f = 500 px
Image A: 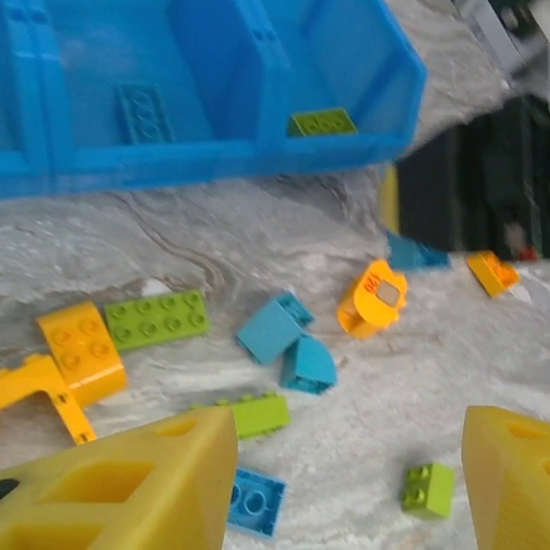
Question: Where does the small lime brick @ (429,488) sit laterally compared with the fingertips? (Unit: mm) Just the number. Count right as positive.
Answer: 56

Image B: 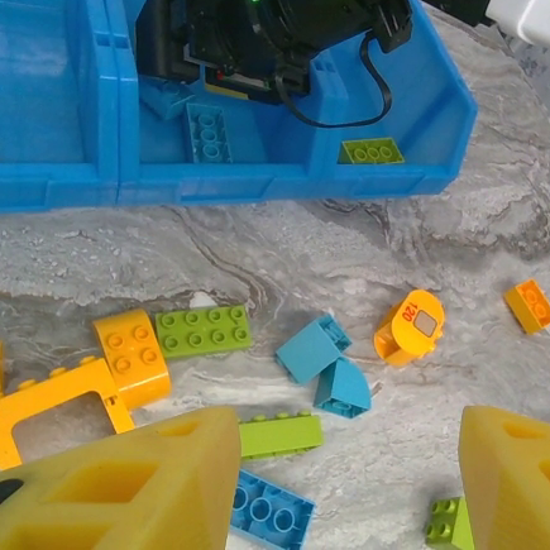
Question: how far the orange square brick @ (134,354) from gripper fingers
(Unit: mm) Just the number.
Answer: 256

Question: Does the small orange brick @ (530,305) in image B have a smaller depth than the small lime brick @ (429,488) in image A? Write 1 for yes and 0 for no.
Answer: 0

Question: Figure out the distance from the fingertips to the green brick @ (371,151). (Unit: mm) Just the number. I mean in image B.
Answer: 425

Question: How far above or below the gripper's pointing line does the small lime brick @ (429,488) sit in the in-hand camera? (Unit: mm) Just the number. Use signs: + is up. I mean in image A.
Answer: -222

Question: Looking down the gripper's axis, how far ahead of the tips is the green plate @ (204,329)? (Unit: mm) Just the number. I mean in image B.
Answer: 219

